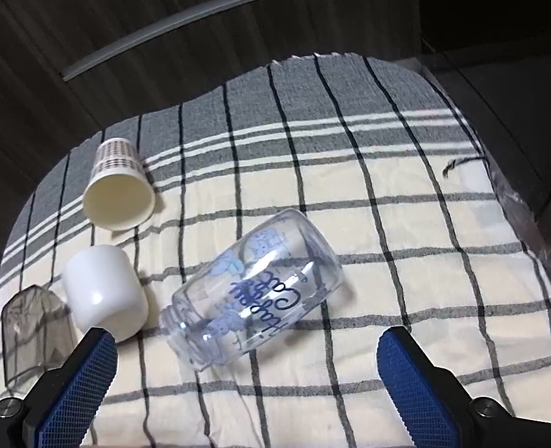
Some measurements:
Prompt: Does the camera see pixel <542, 163> from a shorter distance than pixel <35, 106>?
Response: Yes.

Prompt: Please report the distance between the lens and pixel <433, 34>.
Response: 31.6 in.

Prompt: Tell me if pixel <199, 363> is nearer to the camera than 5 in.
Response: No.

Prompt: Pixel <512, 185> is how far from the camera?
Response: 26.4 in.

Prompt: Compared with pixel <334, 241>, is pixel <81, 374> closer to the camera?
Response: Yes.

Prompt: How far would I have to move to get from pixel <433, 34> to pixel <35, 106> in a straight line?
Response: 45.0 in.

Prompt: how far apart pixel <334, 241> and pixel <542, 163>
Response: 20.4 in.

